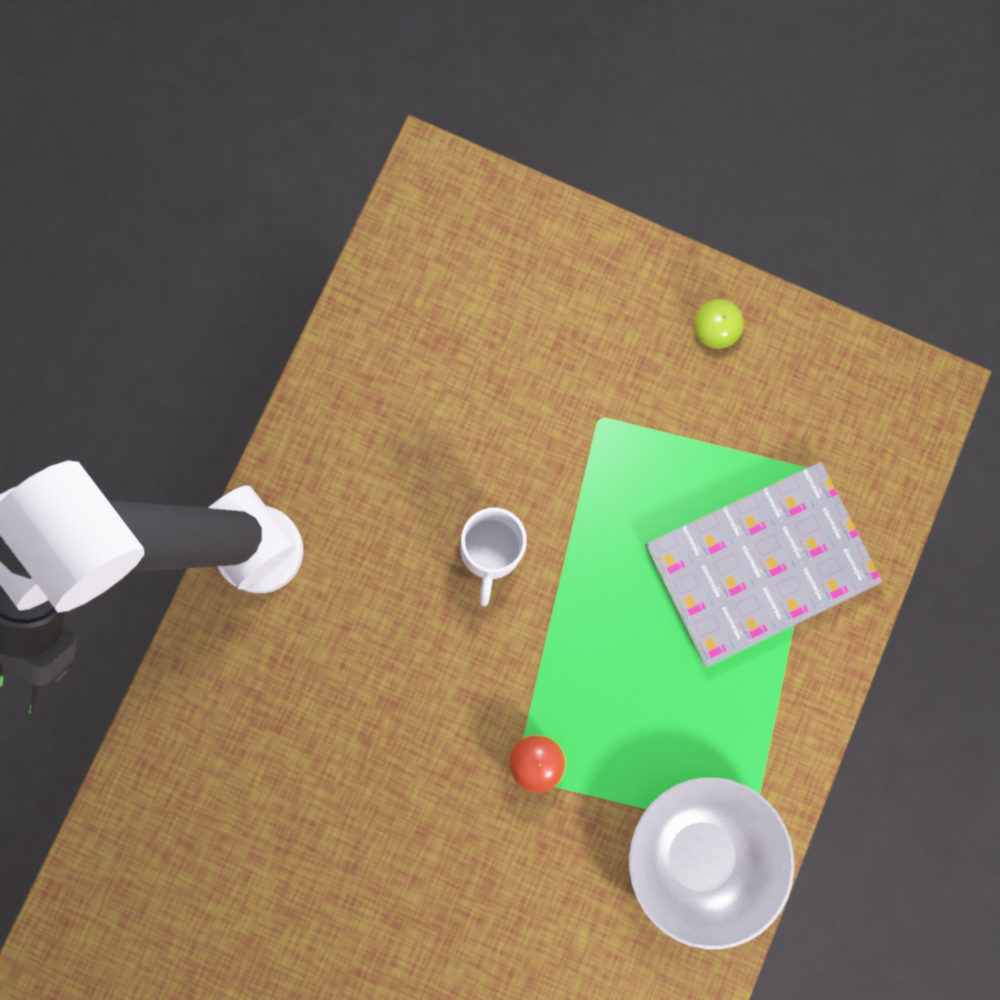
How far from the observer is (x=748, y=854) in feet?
4.893

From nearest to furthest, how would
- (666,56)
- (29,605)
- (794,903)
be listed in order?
(29,605) → (794,903) → (666,56)

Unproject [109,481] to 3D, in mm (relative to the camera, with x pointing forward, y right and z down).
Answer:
(2448, -754, -36)

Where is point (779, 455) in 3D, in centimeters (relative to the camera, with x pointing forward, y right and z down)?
(157.8, 34.8, -5.5)

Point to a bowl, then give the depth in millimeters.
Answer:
(711, 863), 1492 millimeters

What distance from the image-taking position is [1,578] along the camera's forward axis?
43.78 inches

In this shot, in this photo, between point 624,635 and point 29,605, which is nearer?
point 29,605

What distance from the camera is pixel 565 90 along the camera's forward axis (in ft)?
8.593

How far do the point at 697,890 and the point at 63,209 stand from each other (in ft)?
6.021

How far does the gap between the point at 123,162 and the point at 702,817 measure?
5.870 ft

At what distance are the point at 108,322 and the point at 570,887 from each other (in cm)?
154.7

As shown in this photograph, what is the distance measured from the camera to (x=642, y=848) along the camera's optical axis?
1.467 metres

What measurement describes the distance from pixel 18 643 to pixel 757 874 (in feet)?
2.827

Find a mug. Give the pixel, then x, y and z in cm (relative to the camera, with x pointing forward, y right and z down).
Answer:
[492, 546], at (153.8, -0.9, 5.6)

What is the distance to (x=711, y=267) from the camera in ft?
5.286

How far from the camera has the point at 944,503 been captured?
2.526m

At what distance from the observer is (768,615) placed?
1520 mm

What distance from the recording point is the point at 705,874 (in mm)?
1490

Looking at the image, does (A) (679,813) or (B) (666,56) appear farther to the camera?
(B) (666,56)
